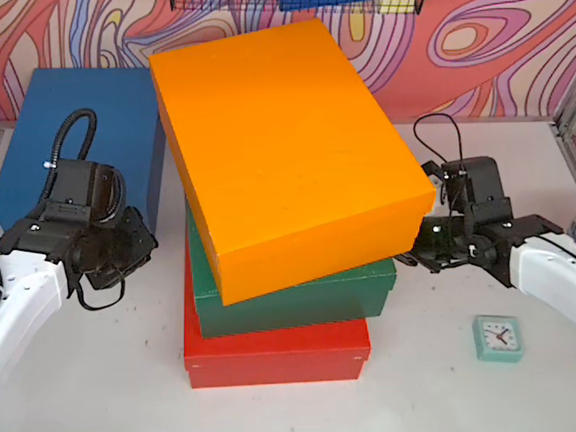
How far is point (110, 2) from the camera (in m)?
1.061
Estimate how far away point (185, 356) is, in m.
0.800
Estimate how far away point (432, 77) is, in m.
1.201
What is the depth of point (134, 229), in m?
0.762
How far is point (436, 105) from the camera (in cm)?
124.8
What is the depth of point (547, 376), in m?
0.902
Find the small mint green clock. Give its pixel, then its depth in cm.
(496, 339), 91.4 cm
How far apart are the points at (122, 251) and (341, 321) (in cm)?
30.6
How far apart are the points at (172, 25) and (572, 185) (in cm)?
80.2
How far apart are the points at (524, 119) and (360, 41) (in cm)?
41.4
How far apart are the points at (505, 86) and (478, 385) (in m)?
0.609
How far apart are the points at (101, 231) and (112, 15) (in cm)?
51.7
